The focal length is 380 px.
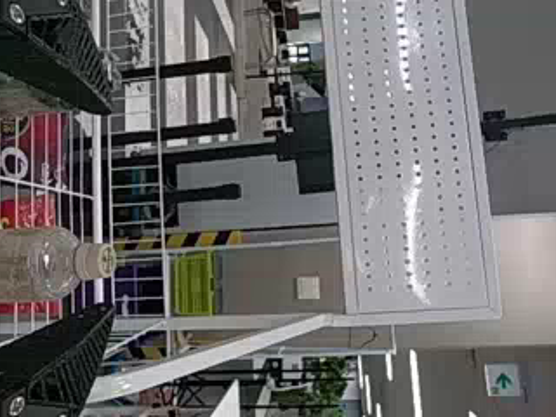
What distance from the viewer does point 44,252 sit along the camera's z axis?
0.286 m

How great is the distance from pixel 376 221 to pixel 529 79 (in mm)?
2594

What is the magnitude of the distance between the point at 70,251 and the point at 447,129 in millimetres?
458

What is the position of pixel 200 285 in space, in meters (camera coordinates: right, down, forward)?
(-0.378, 0.376, 1.824)

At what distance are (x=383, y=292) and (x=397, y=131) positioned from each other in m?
0.211

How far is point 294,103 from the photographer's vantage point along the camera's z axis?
7992 mm

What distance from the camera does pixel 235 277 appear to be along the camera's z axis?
211.5cm

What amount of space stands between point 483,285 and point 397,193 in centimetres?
15.5

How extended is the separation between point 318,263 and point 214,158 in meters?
0.918

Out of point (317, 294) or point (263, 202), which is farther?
point (263, 202)

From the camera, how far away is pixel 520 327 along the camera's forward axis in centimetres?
192.9

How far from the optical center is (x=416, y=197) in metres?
0.492

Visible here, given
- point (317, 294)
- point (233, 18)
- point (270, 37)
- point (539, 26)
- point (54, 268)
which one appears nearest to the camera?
point (54, 268)

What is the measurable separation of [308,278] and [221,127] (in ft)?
3.030

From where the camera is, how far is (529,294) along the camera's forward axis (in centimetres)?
194.4

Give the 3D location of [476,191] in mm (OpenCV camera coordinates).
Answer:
(252, -21, 487)

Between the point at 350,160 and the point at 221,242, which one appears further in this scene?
the point at 221,242

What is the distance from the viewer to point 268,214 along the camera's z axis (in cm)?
217.3

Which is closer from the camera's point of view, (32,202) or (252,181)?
(32,202)

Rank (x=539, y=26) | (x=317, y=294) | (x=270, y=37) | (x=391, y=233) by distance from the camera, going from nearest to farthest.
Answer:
1. (x=391, y=233)
2. (x=317, y=294)
3. (x=539, y=26)
4. (x=270, y=37)

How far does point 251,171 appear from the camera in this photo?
2240mm

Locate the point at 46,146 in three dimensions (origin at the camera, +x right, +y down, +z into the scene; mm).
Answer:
(-332, -88, 523)

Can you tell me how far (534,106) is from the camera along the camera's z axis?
7.888 feet
